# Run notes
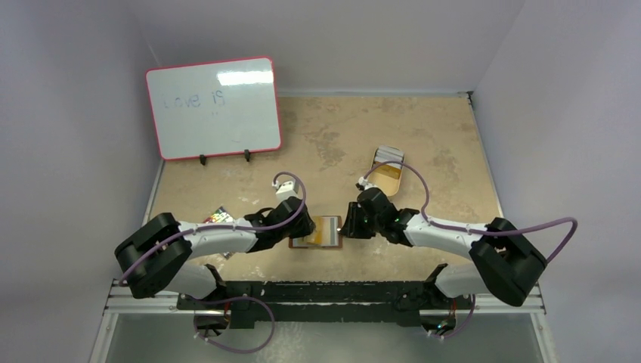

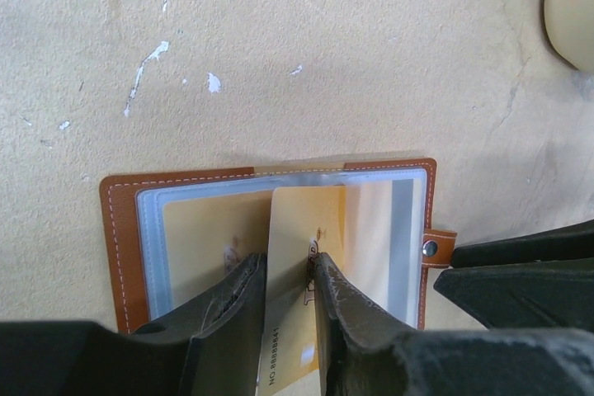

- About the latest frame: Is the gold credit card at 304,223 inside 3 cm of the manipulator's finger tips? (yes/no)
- yes
